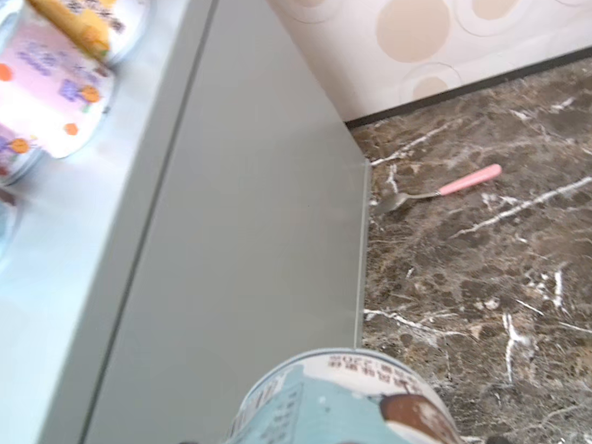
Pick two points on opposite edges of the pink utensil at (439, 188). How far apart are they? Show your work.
Real size ≈ 18.2 cm
Opposite edges: (374, 208), (501, 170)
Apparent size = √((501 - 374)² + (208 - 170)²) = 133 px
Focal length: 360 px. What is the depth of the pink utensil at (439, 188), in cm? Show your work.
Distance = focal length · real size / apparent size = 360 · 18.2 / 133 = 49.3 cm
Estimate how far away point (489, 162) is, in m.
0.50
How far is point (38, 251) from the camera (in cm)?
23.1
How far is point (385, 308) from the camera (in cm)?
49.2
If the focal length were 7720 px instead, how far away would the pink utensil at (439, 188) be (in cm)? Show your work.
Distance = focal length · real size / apparent size = 7720 · 18.2 / 133 = 1056.4 cm
